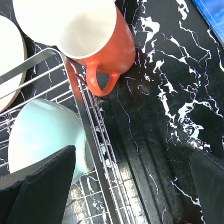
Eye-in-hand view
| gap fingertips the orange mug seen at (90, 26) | 19 cm |
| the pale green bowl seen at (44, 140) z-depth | 20 cm |
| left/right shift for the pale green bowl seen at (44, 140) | 9 cm to the left |
